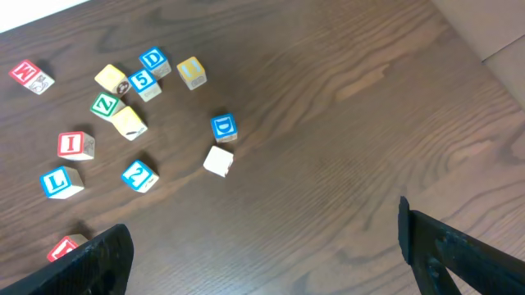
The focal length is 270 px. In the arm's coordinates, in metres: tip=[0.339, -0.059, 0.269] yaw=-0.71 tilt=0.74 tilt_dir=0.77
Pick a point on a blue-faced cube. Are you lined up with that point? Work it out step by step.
Blue-faced cube: pixel (139, 176)
Spot straight below the gripper: (244, 234)
Error right in the picture ~ -0.138 m
Error up in the picture ~ 0.071 m
Picture right, in the arm's axes = (cos(yaw), sin(yaw)) = (cos(-0.71), sin(-0.71)) = (0.758, -0.652)
Picture up, in the arm's axes = (-sin(yaw), cos(yaw)) = (0.652, 0.758)
Move = error right * picture right + error up * picture up = -0.138 * (0.758, -0.652) + 0.071 * (0.652, 0.758) = (-0.058, 0.144) m
New position = tip + move = (0.339, -0.059) + (-0.058, 0.144) = (0.281, 0.085) m
Length of the move = sqrt((-0.058)**2 + 0.144**2) = 0.155 m
Lined up (within 0.02 m)? 0.155 >= 0.02, so no
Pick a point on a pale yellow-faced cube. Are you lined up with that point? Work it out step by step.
Pale yellow-faced cube: pixel (126, 121)
Spot straight below the gripper: (244, 234)
Error right in the picture ~ -0.163 m
Error up in the picture ~ 0.146 m
Picture right, in the arm's axes = (cos(yaw), sin(yaw)) = (cos(-0.71), sin(-0.71)) = (0.758, -0.652)
Picture up, in the arm's axes = (-sin(yaw), cos(yaw)) = (0.652, 0.758)
Move = error right * picture right + error up * picture up = -0.163 * (0.758, -0.652) + 0.146 * (0.652, 0.758) = (-0.028, 0.217) m
New position = tip + move = (0.339, -0.059) + (-0.028, 0.217) = (0.311, 0.158) m
Length of the move = sqrt((-0.028)**2 + 0.217**2) = 0.219 m
Lined up (within 0.02 m)? 0.219 >= 0.02, so no
